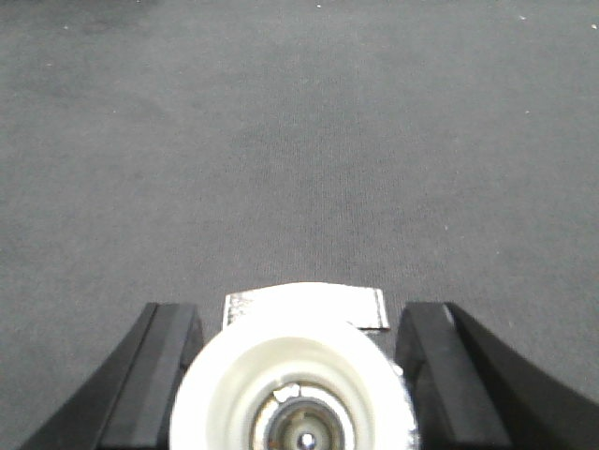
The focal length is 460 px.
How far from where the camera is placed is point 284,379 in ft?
0.34

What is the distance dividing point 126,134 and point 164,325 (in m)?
0.47

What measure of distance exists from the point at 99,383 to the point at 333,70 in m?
0.57

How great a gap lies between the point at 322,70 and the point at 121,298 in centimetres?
39.0

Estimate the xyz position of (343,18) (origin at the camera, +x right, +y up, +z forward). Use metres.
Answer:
(0.068, 0.294, 0.715)

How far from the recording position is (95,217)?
435 millimetres

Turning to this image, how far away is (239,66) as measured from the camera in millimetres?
625

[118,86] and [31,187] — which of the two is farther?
[118,86]

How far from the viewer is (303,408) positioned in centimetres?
10.1

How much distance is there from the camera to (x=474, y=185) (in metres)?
0.46

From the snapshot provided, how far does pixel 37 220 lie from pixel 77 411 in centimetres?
41.3

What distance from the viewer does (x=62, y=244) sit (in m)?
0.41

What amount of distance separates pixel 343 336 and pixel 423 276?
295 millimetres

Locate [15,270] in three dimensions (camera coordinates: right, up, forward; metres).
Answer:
(-0.238, -0.051, 0.393)

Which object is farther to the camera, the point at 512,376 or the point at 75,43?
the point at 75,43

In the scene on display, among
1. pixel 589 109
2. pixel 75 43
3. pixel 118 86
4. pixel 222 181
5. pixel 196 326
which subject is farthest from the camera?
pixel 75 43

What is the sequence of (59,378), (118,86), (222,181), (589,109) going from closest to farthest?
1. (59,378)
2. (222,181)
3. (589,109)
4. (118,86)

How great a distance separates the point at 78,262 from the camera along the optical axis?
397 mm

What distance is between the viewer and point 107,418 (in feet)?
0.25

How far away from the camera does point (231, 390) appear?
9.6 cm

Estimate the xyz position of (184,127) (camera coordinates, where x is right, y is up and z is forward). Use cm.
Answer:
(-13.0, 9.4, 53.2)

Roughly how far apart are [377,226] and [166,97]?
323 millimetres

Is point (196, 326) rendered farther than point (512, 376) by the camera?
Yes
